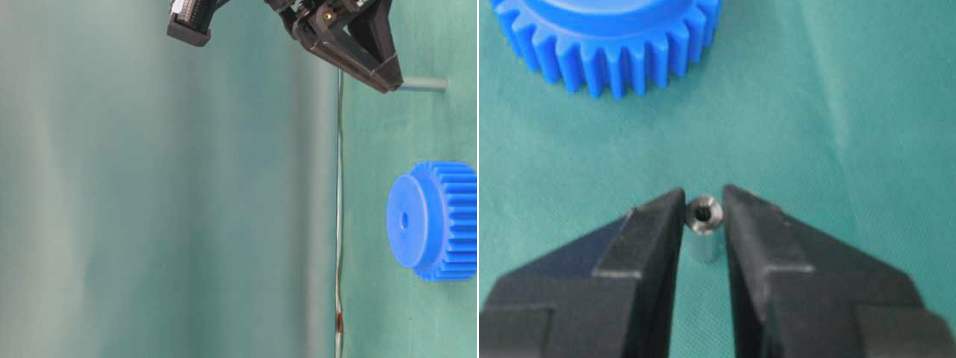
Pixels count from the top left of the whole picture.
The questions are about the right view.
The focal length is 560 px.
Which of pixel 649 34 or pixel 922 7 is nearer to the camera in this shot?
pixel 649 34

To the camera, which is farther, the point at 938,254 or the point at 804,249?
the point at 938,254

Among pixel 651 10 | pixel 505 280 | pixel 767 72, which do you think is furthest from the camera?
pixel 767 72

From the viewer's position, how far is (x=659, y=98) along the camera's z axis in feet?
0.650

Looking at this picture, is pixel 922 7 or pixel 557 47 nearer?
pixel 557 47

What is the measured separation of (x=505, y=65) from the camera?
195 mm

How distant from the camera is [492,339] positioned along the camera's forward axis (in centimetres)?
7.1

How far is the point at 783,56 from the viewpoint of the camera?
0.684 feet

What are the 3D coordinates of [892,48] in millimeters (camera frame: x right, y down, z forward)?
(66, -49, 213)

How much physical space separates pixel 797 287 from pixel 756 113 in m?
0.122

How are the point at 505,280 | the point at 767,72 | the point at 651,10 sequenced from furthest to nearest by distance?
the point at 767,72
the point at 651,10
the point at 505,280

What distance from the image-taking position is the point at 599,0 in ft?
0.505

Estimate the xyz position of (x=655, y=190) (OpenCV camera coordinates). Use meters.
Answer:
(-0.021, 0.004, 0.185)

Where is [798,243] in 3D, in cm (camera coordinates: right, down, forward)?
(1.5, 1.2, 10.3)

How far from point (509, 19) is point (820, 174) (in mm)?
111

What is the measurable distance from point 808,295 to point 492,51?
6.33 inches

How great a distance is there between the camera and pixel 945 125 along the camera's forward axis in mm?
200

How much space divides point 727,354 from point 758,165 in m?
0.064

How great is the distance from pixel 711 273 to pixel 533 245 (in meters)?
0.056

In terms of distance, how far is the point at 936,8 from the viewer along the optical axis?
0.222 metres

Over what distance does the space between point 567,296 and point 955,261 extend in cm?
14.1

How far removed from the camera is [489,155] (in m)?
0.182

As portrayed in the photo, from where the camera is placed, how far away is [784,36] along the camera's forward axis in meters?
0.212
